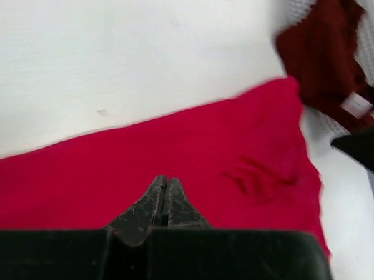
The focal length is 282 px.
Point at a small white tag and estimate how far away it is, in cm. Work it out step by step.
Pixel: (355, 105)
Opposite edges: (347, 97), (364, 114)
Size in pixels = √((364 − 347)² + (114 − 97)²) = 24 px
Actual size ≈ 4.0 cm
Depth = focal length × actual size ÷ size in pixels = 282 × 4.0 ÷ 24 = 47.0 cm
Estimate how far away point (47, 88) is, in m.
0.289
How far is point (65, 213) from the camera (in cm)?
27.8
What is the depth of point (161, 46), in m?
0.376
